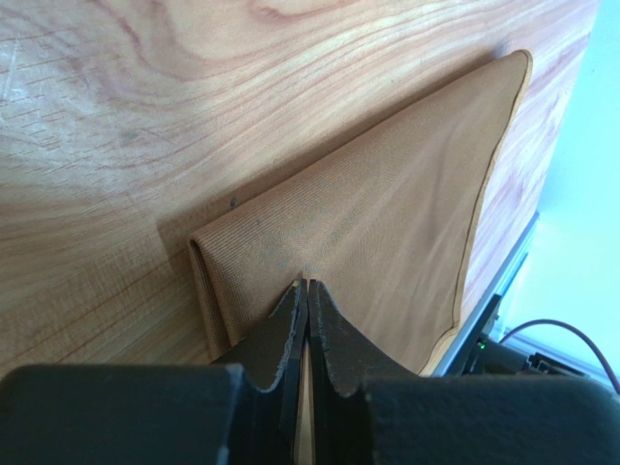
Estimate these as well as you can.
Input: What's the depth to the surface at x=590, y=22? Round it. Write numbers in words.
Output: Forty-seven centimetres
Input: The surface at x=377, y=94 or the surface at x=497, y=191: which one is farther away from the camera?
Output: The surface at x=497, y=191
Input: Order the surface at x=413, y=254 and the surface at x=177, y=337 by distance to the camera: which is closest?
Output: The surface at x=177, y=337
